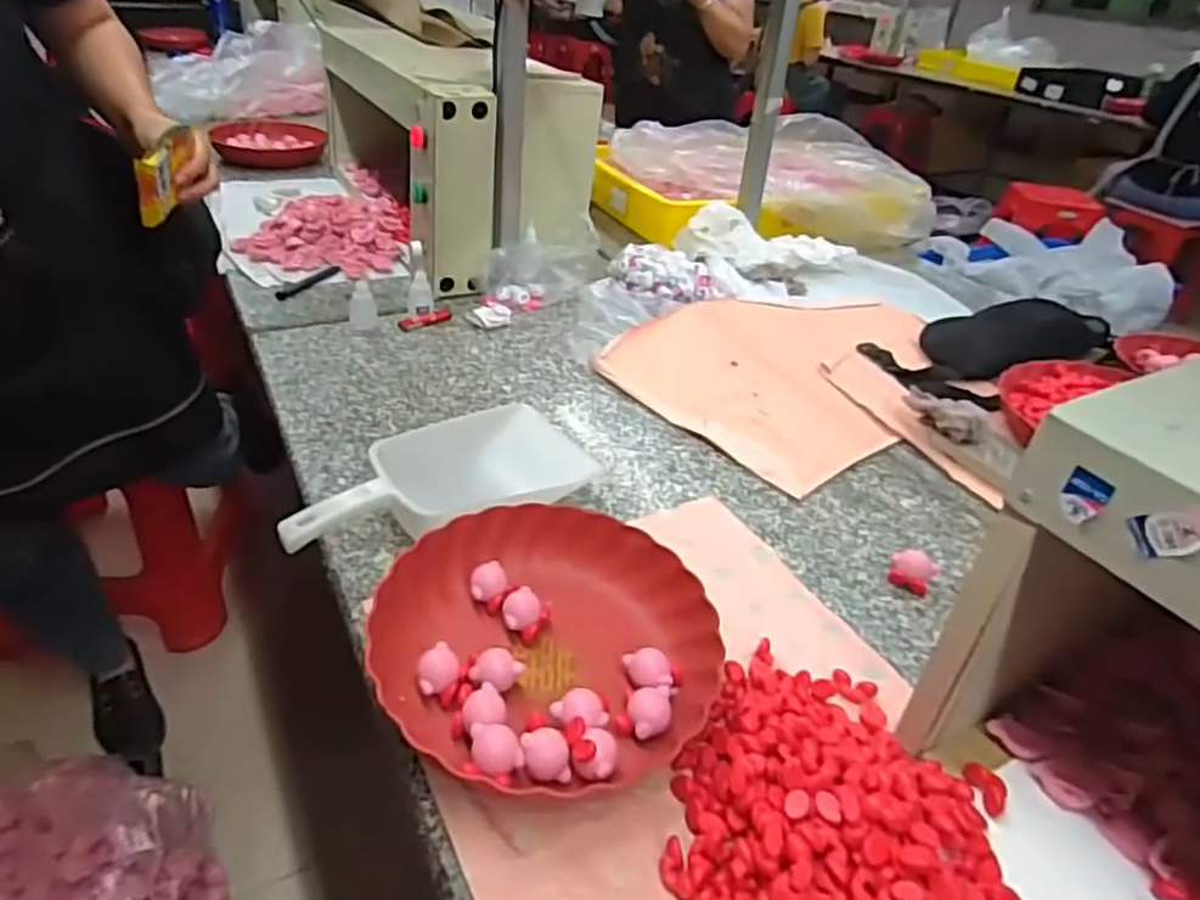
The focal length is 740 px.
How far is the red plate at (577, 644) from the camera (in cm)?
54.5
